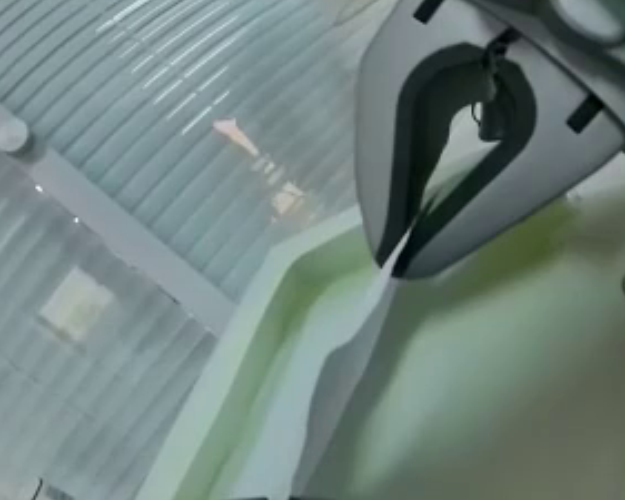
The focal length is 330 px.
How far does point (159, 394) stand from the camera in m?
0.294

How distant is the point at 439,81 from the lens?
12.7 centimetres

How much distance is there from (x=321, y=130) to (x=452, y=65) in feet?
1.008

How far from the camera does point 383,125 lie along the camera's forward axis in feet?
0.441

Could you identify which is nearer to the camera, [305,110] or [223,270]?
[223,270]

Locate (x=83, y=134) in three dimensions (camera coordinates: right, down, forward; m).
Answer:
(-0.216, -0.124, 0.289)

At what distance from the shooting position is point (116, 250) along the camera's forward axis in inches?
10.56

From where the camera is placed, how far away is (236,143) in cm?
36.2

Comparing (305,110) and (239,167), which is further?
(305,110)

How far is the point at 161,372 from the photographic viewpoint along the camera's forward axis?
29.8 cm

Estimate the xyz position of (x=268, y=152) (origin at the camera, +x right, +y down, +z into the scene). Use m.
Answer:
(-0.048, -0.110, 0.378)

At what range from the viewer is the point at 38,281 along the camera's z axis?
253 mm

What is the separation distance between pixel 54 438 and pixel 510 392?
15.18 inches

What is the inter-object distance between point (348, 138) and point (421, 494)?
392mm

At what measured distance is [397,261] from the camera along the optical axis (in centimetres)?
14.5

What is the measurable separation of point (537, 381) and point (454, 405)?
0.042 m

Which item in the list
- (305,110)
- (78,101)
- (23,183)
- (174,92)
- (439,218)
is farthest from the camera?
(305,110)

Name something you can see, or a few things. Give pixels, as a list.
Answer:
- paper [330, 385]
